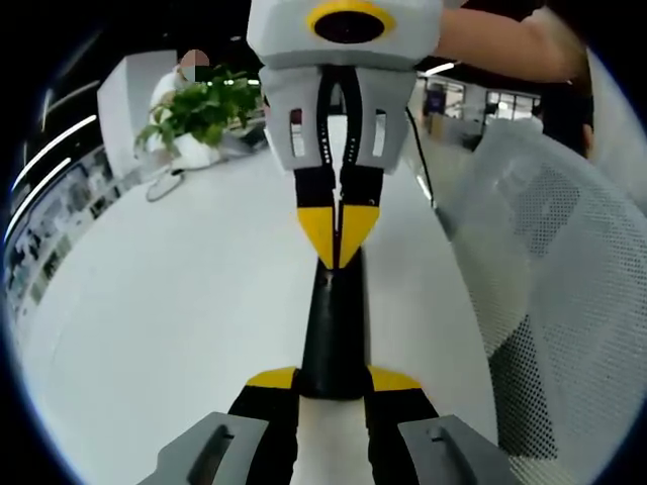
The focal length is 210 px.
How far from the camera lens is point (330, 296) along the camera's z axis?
0.15m

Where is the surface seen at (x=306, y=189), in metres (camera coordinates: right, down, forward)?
(-0.016, -0.039, 0.118)

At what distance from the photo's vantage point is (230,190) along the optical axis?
0.34 m

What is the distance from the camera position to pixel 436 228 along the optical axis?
21.8cm

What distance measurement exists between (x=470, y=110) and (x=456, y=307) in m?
3.60

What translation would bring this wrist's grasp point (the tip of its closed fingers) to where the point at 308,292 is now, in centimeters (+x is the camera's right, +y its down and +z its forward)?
(-1.8, -2.3, 4.6)

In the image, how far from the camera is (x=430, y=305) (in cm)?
15.0

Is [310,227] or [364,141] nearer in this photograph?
[364,141]

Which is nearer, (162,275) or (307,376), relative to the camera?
(307,376)

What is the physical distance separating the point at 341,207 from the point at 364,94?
6.9cm

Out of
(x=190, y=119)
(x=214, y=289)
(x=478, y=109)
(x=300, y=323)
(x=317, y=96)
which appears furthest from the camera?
(x=478, y=109)

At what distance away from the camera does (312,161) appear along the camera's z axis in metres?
0.11

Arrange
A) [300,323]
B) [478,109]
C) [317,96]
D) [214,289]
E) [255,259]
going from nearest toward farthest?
[317,96] < [300,323] < [214,289] < [255,259] < [478,109]

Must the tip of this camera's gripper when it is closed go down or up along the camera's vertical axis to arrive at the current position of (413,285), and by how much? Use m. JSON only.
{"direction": "up", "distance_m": 0.029}

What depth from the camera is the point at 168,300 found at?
0.546 feet

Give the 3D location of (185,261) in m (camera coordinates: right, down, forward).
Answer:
(-0.175, 0.003, 0.209)

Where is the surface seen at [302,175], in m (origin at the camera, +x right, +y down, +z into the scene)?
(-0.018, -0.047, 0.114)

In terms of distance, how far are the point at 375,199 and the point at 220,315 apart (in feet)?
0.48

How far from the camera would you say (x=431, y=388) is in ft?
0.35

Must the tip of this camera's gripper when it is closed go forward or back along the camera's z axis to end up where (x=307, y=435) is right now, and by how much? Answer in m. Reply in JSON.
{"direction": "back", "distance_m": 0.032}

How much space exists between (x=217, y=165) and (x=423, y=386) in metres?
0.64

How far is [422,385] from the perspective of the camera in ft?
0.35

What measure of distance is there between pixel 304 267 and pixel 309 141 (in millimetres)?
113

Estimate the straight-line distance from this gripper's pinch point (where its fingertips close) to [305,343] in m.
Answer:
0.02

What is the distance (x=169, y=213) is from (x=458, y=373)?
47.1cm

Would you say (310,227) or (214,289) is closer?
(310,227)

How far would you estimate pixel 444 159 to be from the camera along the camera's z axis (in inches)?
84.46
